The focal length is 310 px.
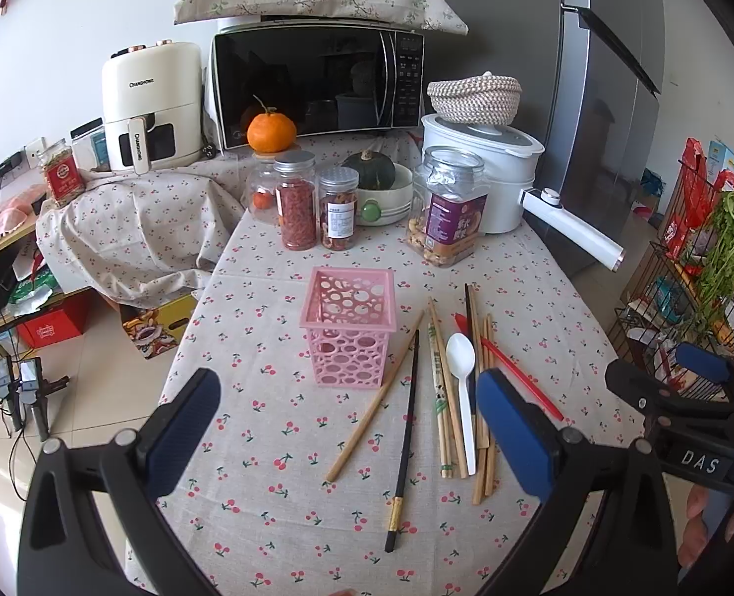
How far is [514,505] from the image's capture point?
20.8cm

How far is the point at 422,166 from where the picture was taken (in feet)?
1.332

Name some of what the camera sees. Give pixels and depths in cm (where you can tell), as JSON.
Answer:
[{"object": "bowl", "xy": [392, 205], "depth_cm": 48.2}, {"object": "black chopstick", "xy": [405, 441], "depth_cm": 26.1}, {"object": "pink perforated utensil holder", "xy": [348, 324], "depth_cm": 23.5}, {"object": "red plastic spoon", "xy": [515, 370], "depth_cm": 31.4}, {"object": "microwave", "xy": [318, 84], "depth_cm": 48.9}, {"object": "white electric pot", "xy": [489, 173]}]

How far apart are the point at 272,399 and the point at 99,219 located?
1.788ft

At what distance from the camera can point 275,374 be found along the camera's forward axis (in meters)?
0.308

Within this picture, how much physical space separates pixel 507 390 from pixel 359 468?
19.7 cm

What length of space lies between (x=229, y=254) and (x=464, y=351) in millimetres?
371

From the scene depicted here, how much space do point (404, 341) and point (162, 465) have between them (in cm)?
30.9

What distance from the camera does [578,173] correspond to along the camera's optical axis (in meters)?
0.530

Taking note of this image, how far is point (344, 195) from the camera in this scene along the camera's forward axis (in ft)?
1.341

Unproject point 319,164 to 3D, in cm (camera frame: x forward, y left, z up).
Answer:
(63.7, 10.4, 30.1)

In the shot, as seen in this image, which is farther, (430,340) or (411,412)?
(430,340)

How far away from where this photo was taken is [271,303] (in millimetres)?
381

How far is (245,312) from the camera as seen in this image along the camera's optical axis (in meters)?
0.365

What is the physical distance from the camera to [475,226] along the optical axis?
0.438 meters

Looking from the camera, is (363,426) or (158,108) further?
(158,108)

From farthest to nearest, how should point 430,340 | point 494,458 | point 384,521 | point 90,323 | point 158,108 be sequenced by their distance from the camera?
point 90,323
point 158,108
point 430,340
point 494,458
point 384,521

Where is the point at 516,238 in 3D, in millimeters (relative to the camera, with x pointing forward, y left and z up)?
(528, -288, 112)
